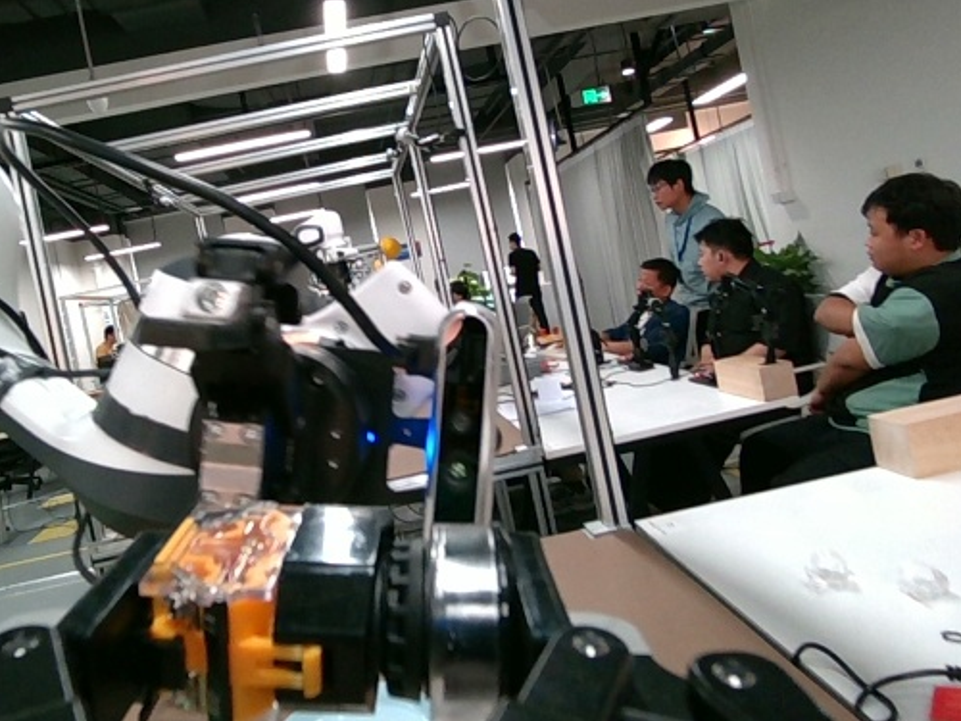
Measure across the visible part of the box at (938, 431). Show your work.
Actual span: about 11.2 cm
Edge pixels: (932, 402), (946, 470)
Span in pixels = sqrt((946 - 932)^2 + (470 - 402)^2) = 69 px
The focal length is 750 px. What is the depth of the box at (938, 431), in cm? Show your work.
Depth = focal length * actual span / span in pixels = 750 * 11.2 / 69 = 121.7 cm
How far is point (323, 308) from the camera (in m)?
0.351
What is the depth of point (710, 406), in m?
2.038
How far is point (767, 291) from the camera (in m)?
2.097
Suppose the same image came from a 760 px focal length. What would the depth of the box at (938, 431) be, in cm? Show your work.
Depth = focal length * actual span / span in pixels = 760 * 11.2 / 69 = 123.4 cm
